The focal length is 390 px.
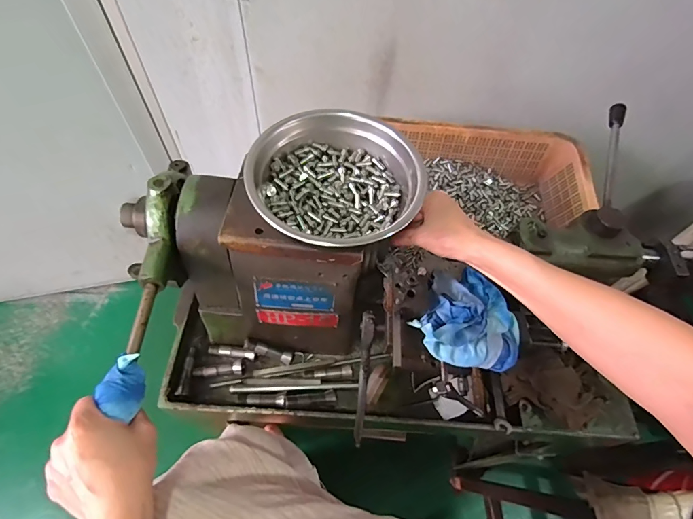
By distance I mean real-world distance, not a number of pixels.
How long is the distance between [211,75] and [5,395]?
46.84 inches

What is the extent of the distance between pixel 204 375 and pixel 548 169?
2.393ft

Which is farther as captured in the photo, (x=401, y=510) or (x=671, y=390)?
(x=401, y=510)

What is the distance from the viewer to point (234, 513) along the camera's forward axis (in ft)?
1.06

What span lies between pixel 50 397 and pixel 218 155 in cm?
98.6

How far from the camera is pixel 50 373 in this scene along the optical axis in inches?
49.46

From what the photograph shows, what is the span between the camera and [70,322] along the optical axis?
1.33 metres

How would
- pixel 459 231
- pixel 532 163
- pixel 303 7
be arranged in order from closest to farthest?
1. pixel 459 231
2. pixel 303 7
3. pixel 532 163

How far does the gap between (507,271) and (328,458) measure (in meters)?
0.94

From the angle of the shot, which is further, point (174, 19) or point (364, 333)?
point (174, 19)

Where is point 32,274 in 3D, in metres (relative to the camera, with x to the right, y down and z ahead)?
(-1.029, 0.050, 1.265)

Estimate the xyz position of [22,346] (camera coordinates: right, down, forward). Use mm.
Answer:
(-1071, 286, 1273)

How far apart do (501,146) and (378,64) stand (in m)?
0.28

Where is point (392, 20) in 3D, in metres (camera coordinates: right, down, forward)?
(0.079, -0.411, 0.663)

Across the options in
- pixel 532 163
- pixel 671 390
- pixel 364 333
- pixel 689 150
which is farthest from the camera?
pixel 689 150

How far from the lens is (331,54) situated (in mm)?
726

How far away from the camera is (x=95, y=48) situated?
2.316 ft

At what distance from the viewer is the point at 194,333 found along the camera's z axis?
2.064 feet

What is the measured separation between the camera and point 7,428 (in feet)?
3.79

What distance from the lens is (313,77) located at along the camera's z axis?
765 mm

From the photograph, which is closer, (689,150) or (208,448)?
(208,448)

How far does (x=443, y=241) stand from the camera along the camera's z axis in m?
0.41

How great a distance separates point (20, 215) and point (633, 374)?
1.37 meters
